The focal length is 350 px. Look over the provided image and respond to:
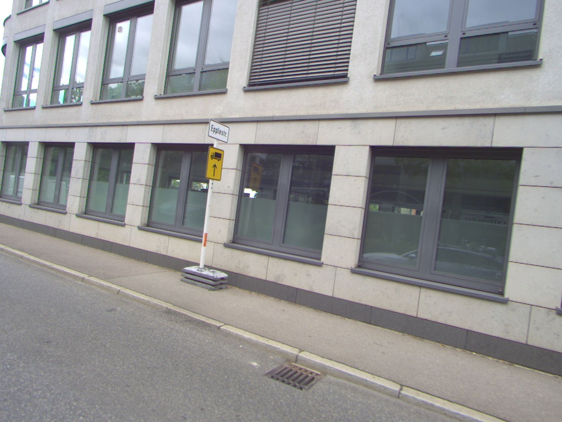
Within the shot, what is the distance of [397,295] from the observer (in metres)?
5.35

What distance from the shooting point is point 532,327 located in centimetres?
450

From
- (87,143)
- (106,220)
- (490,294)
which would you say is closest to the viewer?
(490,294)

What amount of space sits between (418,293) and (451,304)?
46 cm

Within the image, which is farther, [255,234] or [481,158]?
[255,234]

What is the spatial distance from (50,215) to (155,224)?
14.6ft

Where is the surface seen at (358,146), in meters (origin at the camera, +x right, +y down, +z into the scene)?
(1.29, -1.04, 5.81)

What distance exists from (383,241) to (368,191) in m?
0.84

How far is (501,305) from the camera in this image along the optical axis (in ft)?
15.4

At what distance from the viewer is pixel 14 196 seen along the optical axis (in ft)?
39.5

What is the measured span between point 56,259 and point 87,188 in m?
3.18

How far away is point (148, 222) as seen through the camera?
860cm

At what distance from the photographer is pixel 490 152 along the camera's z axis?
5088mm

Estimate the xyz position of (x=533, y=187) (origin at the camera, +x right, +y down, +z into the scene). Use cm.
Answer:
(333, -30, 463)

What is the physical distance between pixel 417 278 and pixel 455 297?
57 cm

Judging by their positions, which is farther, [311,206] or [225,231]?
[225,231]

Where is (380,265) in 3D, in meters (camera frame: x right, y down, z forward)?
(1.63, 0.86, 5.69)

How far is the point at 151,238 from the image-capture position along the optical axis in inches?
321

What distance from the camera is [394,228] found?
5.70m

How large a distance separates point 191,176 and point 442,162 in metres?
5.36

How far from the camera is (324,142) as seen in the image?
617 cm

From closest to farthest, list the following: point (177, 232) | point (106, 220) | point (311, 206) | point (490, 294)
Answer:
point (490, 294) < point (311, 206) < point (177, 232) < point (106, 220)

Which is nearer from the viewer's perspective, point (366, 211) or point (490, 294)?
point (490, 294)
